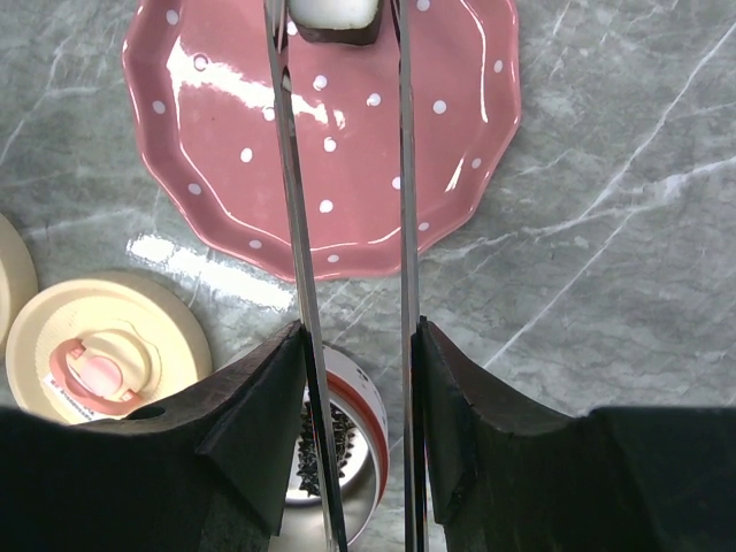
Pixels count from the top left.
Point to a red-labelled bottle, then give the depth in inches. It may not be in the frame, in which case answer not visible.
not visible
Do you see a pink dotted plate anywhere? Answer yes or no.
yes
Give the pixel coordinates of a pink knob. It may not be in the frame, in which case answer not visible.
(97, 374)
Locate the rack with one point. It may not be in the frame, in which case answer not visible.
not visible
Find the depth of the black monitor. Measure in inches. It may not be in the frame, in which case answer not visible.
not visible
